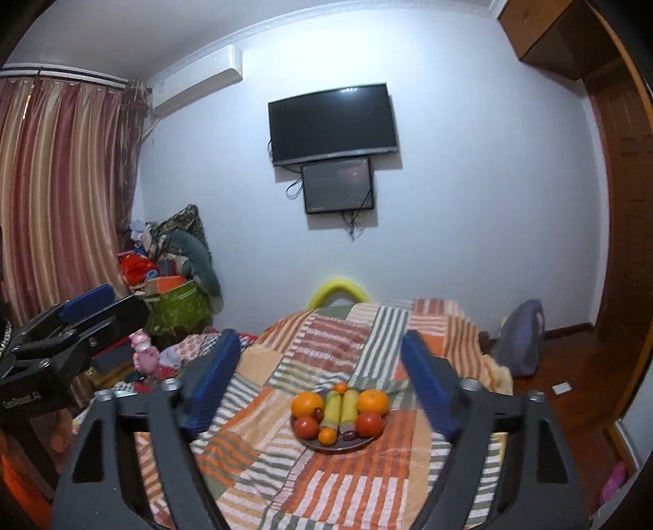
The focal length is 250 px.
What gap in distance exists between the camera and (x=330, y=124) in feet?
4.105

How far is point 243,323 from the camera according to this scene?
179.5cm

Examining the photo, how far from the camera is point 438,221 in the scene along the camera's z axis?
1304mm

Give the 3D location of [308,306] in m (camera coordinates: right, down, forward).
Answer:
(-0.066, 0.233, 1.615)

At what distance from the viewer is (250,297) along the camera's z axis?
67.73 inches

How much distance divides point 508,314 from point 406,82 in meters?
1.591

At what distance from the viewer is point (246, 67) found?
1.311m

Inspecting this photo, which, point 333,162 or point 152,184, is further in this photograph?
point 152,184

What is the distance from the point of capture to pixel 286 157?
1358mm

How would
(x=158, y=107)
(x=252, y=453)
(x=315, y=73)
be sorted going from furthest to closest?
1. (x=158, y=107)
2. (x=315, y=73)
3. (x=252, y=453)

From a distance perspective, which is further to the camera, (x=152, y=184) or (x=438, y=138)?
(x=152, y=184)

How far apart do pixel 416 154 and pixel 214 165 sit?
1.318 meters

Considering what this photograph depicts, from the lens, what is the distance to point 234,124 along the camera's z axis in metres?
1.445

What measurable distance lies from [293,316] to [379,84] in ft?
4.319

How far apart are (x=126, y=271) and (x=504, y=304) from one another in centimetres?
257.4

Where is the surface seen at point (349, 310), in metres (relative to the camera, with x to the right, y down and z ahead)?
(0.100, 0.130, 0.812)

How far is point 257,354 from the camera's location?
2.187ft
